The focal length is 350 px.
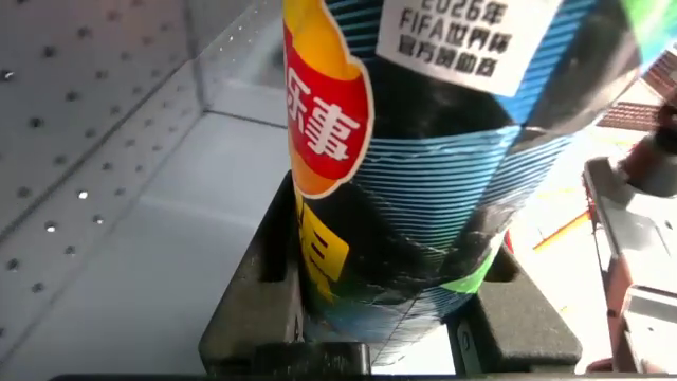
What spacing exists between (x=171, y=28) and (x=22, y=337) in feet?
0.736

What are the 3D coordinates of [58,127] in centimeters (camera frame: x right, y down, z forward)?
(-14.9, -3.6, 18.2)

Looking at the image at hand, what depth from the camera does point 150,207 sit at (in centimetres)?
25.1

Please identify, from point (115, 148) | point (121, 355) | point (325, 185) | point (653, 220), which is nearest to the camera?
point (325, 185)

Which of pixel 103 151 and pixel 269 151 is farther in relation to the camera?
pixel 269 151

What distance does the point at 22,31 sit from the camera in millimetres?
155

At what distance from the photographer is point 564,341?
0.069m

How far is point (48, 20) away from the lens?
0.166 meters

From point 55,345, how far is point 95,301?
0.027m

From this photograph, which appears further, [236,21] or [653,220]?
[653,220]

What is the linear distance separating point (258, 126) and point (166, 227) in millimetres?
138

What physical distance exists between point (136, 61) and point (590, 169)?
664 mm

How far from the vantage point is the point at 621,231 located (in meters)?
0.482

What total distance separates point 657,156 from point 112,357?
2.164 ft

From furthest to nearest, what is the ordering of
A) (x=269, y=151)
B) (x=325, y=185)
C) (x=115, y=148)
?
(x=269, y=151)
(x=115, y=148)
(x=325, y=185)

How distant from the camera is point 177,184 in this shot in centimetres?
27.1

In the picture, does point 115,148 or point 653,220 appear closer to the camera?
point 115,148

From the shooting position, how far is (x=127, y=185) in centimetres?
24.8

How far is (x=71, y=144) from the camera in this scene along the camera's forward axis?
0.193m

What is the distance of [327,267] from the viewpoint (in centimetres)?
7.5

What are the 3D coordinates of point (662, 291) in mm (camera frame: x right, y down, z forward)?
(387, 115, 408)

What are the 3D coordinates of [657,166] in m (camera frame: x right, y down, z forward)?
(0.457, -0.040, 0.488)

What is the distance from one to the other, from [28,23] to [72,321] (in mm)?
149
